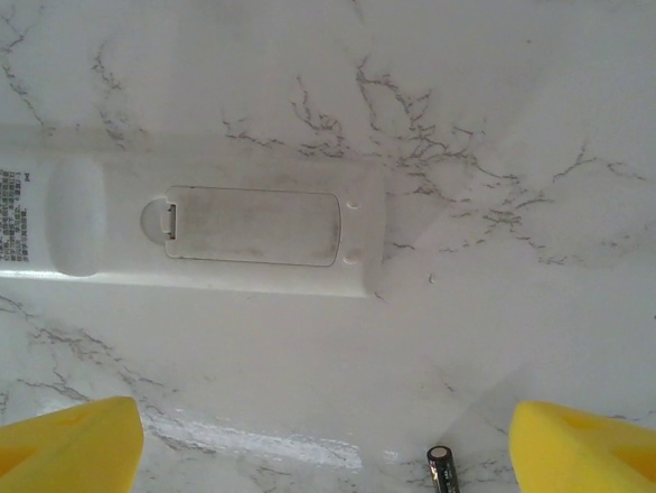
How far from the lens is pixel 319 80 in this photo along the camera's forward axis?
0.170 metres

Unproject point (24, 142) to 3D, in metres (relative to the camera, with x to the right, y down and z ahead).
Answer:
(-0.119, -0.041, 0.171)

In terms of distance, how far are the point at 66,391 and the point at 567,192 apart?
0.218 meters

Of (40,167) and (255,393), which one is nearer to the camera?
(40,167)

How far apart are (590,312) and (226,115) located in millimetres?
165

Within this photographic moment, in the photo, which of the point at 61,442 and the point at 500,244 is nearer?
the point at 61,442

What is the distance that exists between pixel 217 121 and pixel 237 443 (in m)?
0.131

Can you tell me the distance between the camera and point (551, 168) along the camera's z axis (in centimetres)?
17.4

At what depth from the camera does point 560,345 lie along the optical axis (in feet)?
0.589

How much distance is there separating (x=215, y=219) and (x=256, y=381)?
7.0 cm

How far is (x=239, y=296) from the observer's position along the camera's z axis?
0.176m

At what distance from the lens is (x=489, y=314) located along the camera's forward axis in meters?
0.178

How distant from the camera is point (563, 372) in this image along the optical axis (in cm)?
18.0

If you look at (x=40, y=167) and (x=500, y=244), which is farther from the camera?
(x=500, y=244)

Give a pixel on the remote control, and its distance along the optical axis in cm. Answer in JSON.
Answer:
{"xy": [206, 225], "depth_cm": 15.3}

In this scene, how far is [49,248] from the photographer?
155 mm

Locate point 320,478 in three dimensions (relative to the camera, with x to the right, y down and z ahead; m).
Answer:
(-0.003, 0.097, 0.182)

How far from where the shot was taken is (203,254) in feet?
0.505
